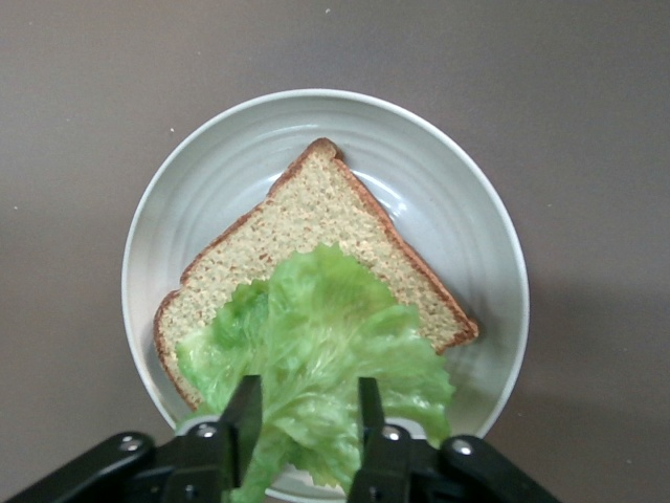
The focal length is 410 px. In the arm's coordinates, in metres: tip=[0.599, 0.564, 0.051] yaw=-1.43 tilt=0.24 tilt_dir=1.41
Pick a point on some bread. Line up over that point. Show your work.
Bread: at (317, 203)
Where the gripper would land: (311, 400)
Offset right in the picture ≈ -0.005 m
Offset up in the picture ≈ 0.081 m
Picture right, in the arm's axes = (cos(yaw), sin(yaw)) = (cos(-1.43), sin(-1.43)) = (0.140, -0.990)
Picture up, in the arm's axes = (-sin(yaw), cos(yaw)) = (0.990, 0.140)
Move = offset right * picture right + offset up * picture up = -0.005 * (0.140, -0.990) + 0.081 * (0.990, 0.140) = (0.079, 0.016) m
Target = tip + move = (0.599, 0.564) + (0.079, 0.016) = (0.678, 0.580) m
Distance to move = sqrt(0.079^2 + 0.016^2) = 0.081 m
Lined up to begin with (within 0.02 m)? 0.081 >= 0.02, so no
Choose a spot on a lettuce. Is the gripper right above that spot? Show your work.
Lettuce: at (321, 325)
Where the gripper would land: (311, 400)
Offset right in the picture ≈ 0.002 m
Offset up in the picture ≈ 0.029 m
Picture right, in the arm's axes = (cos(yaw), sin(yaw)) = (cos(-1.43), sin(-1.43)) = (0.140, -0.990)
Picture up, in the arm's axes = (-sin(yaw), cos(yaw)) = (0.990, 0.140)
Move = offset right * picture right + offset up * picture up = 0.002 * (0.140, -0.990) + 0.029 * (0.990, 0.140) = (0.029, 0.002) m
Target = tip + move = (0.599, 0.564) + (0.029, 0.002) = (0.628, 0.566) m
Distance to move = sqrt(0.029^2 + 0.002^2) = 0.029 m
Lined up (within 0.02 m)? 0.029 >= 0.02, so no
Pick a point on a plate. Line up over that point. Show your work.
Plate: at (443, 204)
Where the gripper would land: (311, 400)
Offset right in the picture ≈ 0.053 m
Offset up in the picture ≈ 0.080 m
Picture right, in the arm's axes = (cos(yaw), sin(yaw)) = (cos(-1.43), sin(-1.43)) = (0.140, -0.990)
Picture up, in the arm's axes = (-sin(yaw), cos(yaw)) = (0.990, 0.140)
Move = offset right * picture right + offset up * picture up = 0.053 * (0.140, -0.990) + 0.080 * (0.990, 0.140) = (0.087, -0.041) m
Target = tip + move = (0.599, 0.564) + (0.087, -0.041) = (0.686, 0.523) m
Distance to move = sqrt(0.087^2 + (-0.041)^2) = 0.096 m
Lined up to begin with (within 0.02 m)? 0.096 >= 0.02, so no
